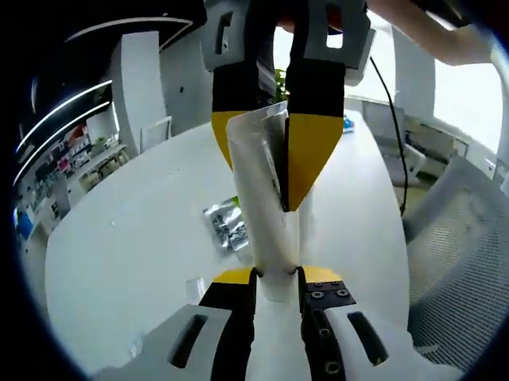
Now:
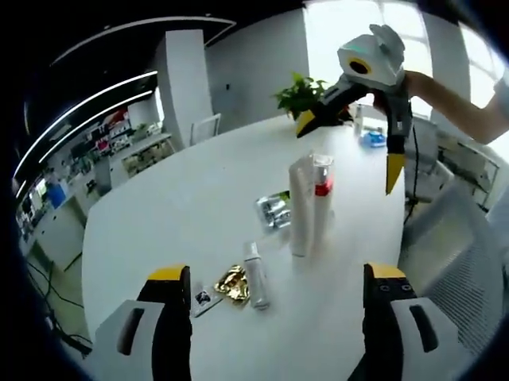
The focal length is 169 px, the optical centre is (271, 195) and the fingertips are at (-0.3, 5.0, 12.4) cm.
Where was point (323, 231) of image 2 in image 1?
[304, 244]
